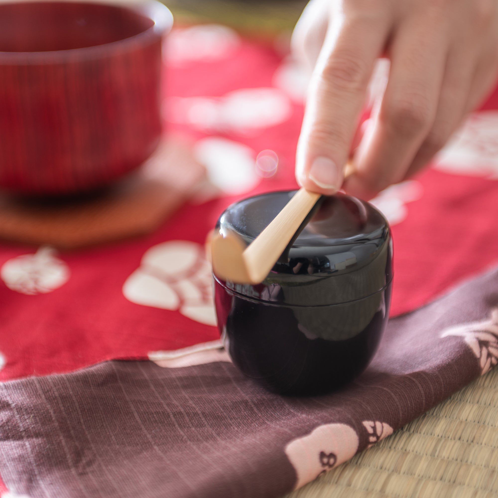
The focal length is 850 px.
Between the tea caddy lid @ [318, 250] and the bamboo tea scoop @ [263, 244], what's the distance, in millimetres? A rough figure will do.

Around 26 mm.

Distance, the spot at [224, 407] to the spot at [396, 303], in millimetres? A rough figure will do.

Around 110 mm.

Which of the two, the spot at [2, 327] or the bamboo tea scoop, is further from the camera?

The spot at [2, 327].

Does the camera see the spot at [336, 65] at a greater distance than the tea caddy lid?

Yes.

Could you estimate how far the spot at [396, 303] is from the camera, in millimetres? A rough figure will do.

Around 406 mm.

